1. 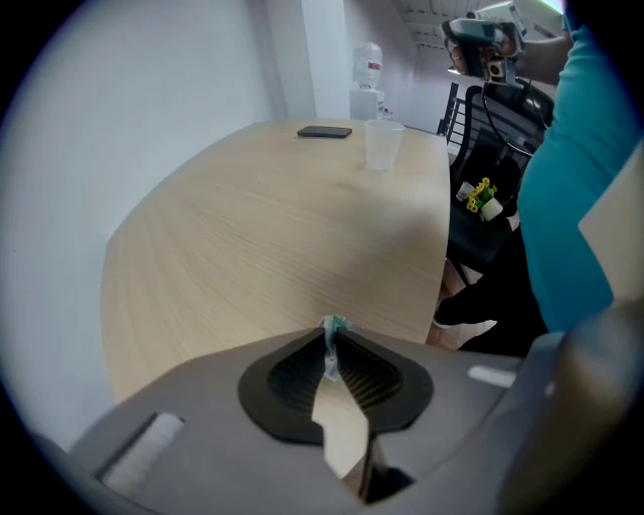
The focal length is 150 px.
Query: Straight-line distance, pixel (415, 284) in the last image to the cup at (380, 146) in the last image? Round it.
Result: about 23 cm
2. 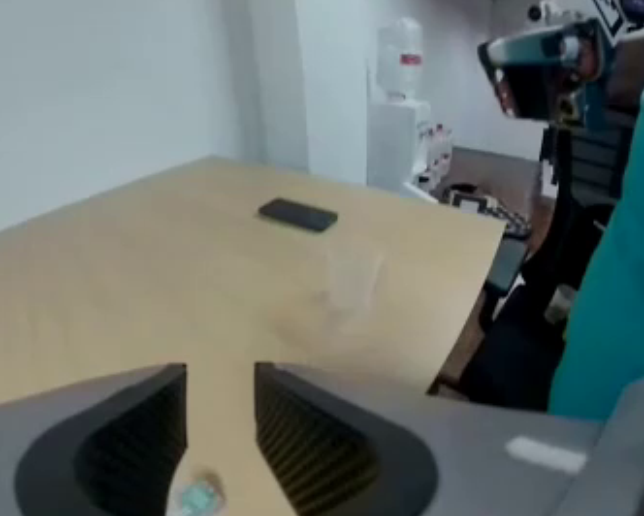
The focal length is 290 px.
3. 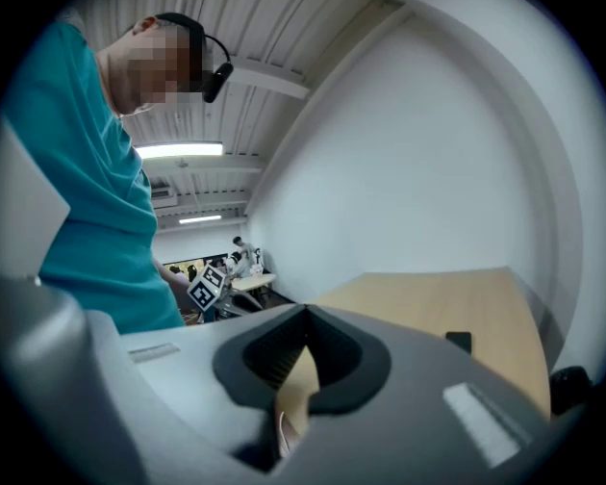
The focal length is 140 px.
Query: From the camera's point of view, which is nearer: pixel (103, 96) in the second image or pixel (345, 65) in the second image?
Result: pixel (103, 96) in the second image
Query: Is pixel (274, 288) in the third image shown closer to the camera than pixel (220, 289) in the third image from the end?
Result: nope
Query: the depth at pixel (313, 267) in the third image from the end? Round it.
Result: about 15 cm
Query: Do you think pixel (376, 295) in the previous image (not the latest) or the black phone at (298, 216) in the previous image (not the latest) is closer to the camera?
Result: pixel (376, 295) in the previous image (not the latest)
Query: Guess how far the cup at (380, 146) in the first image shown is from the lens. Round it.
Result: about 21 cm
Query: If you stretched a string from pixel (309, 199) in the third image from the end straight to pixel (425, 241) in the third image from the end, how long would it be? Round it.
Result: about 16 cm
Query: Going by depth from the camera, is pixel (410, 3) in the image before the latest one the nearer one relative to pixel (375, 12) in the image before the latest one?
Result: nope
